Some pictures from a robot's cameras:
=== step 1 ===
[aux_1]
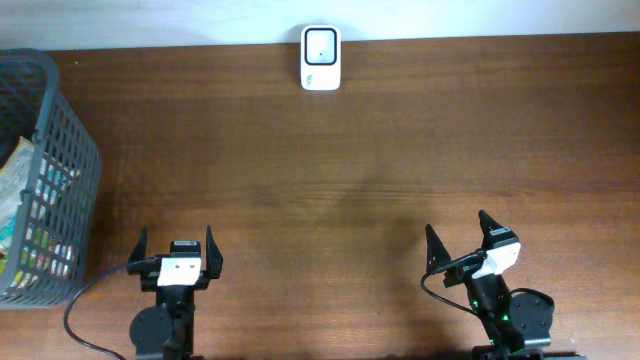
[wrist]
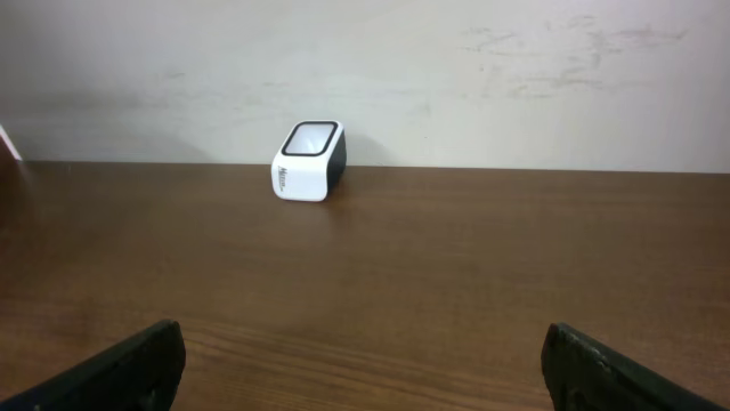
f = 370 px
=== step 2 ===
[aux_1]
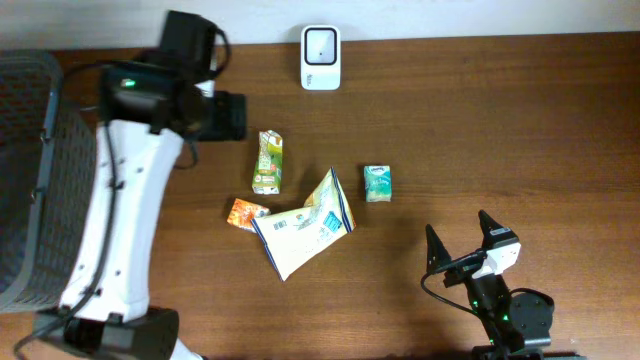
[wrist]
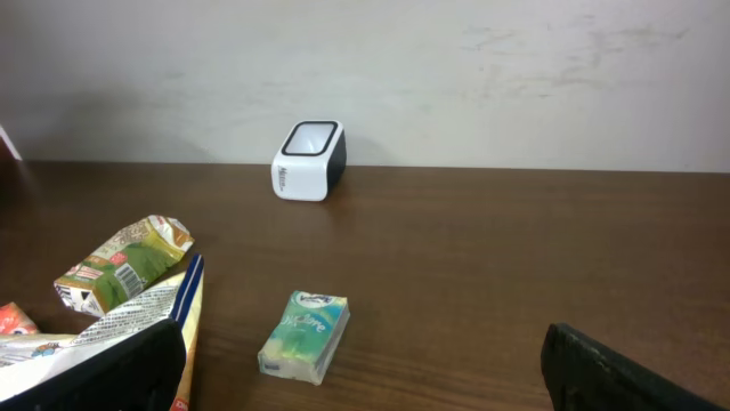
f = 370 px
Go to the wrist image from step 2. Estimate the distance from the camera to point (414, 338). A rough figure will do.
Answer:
0.31 m
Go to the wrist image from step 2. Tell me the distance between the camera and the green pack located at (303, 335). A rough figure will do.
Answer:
0.29 m
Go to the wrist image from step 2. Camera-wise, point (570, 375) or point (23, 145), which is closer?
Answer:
Point (570, 375)
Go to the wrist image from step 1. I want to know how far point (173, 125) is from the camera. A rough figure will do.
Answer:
0.73 m
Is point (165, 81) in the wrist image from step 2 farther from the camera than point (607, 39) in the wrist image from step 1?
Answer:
Yes
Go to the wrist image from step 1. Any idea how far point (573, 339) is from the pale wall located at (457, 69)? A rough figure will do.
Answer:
0.52 m
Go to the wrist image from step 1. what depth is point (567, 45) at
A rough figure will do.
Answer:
0.49 m
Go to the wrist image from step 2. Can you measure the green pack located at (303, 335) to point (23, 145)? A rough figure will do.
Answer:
0.99 m
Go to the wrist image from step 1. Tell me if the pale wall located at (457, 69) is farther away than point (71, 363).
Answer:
Yes
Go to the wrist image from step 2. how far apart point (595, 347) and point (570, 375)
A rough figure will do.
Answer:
0.01 m
